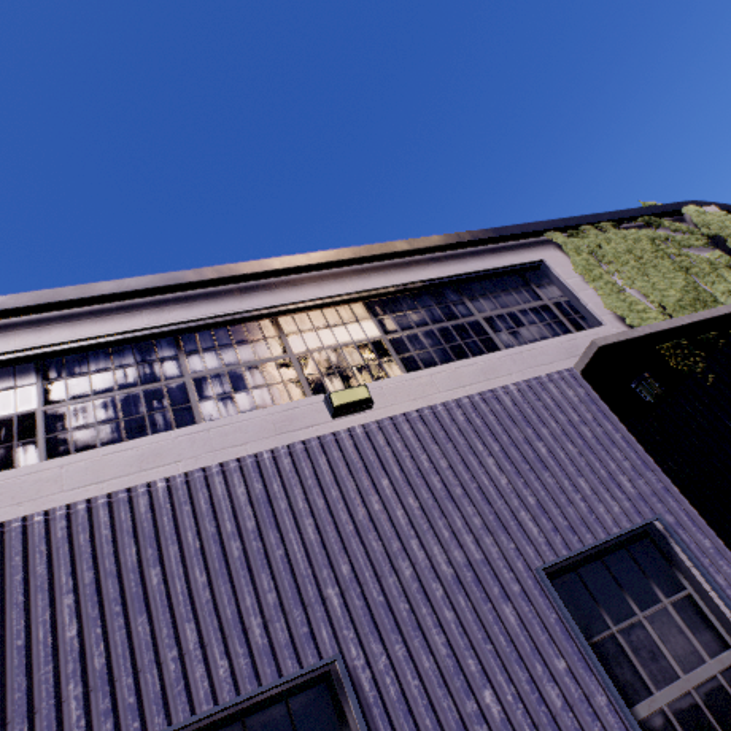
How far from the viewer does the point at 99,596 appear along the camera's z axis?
3912mm

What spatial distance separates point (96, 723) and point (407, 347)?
4740 mm

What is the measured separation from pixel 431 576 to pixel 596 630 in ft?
5.12

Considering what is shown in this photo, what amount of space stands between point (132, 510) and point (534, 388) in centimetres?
453

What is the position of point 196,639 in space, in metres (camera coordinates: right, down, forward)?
(-1.30, 2.11, 3.81)

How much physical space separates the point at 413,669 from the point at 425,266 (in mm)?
5195

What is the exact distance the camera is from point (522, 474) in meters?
5.26

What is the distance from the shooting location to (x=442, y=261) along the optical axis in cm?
753

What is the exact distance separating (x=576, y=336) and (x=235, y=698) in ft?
18.8

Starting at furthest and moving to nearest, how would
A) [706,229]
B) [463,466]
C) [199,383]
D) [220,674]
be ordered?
1. [706,229]
2. [199,383]
3. [463,466]
4. [220,674]

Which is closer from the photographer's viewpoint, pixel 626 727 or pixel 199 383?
pixel 626 727

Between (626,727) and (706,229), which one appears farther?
(706,229)

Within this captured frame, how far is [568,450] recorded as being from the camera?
5.56 meters

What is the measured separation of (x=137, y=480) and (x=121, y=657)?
1.47 m

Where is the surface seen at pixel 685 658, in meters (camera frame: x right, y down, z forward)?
(2.82, 2.58, 4.41)

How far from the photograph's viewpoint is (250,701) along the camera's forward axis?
12.0 feet

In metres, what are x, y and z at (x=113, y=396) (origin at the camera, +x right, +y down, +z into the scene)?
(-2.66, 0.33, 5.33)

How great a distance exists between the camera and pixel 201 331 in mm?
6126

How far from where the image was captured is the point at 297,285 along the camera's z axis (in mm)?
6718

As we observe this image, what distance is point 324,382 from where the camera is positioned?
5.89 metres

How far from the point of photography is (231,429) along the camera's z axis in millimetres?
5104

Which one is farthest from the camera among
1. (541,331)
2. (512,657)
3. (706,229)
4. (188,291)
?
(706,229)

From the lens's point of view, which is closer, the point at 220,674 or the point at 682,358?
the point at 220,674
